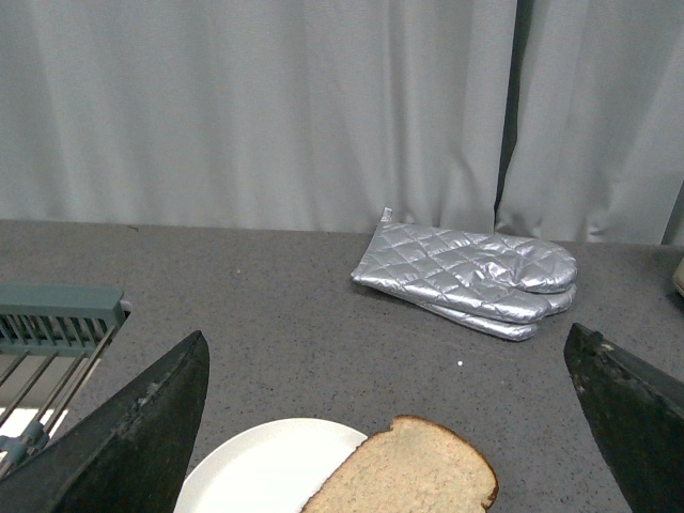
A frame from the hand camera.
Q1. Taking depth into account, what's the distance between the surface at x=573, y=206 and the plate at x=257, y=471 (centimetres)? Leave out the unit.
A1. 56.6

Q2. Taking depth into account, what's the distance between the surface at x=508, y=471 and the bread at x=410, y=476 (centimetres)? Leave out the unit.
A2. 9.5

Q3. Taking depth into account, what's the distance between the surface at x=235, y=21 and the surface at x=129, y=245 (centimetres)? Leave out the unit.
A3. 33.4

Q4. Taking depth into account, what's the distance between the surface at x=221, y=230 and the surface at x=457, y=25 (centimetres)? Leave out the unit.
A4. 42.1

